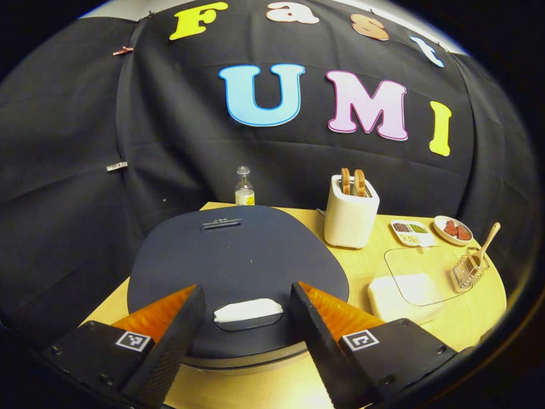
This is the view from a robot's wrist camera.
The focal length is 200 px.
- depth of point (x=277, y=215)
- 0.281 m.
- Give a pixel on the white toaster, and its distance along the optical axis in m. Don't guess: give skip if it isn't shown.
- (x=351, y=212), 0.454 m
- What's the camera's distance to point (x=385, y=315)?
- 0.261 m.
